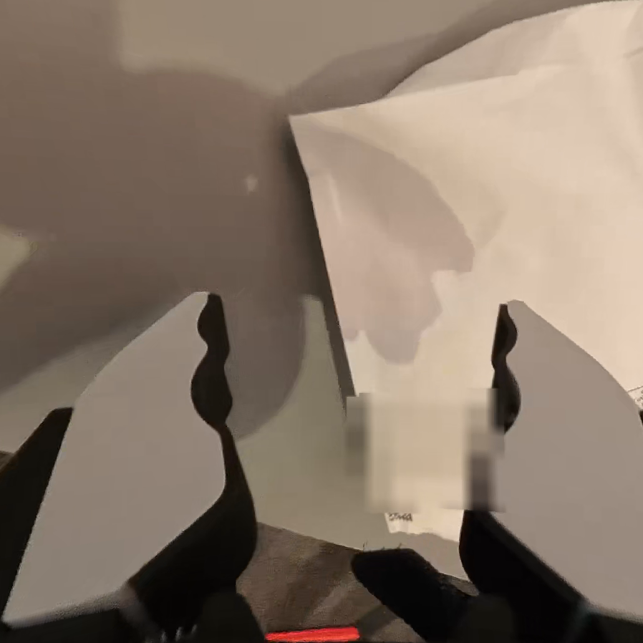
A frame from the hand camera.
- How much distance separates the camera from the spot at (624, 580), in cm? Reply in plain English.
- Estimated at 5.9 cm.
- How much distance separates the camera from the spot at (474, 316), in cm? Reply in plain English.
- Estimated at 16.5 cm.
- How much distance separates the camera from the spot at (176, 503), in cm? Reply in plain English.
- Estimated at 7.3 cm.
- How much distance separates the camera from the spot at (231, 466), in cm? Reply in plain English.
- Estimated at 7.8 cm.
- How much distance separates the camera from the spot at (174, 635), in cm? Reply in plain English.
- Estimated at 6.9 cm.
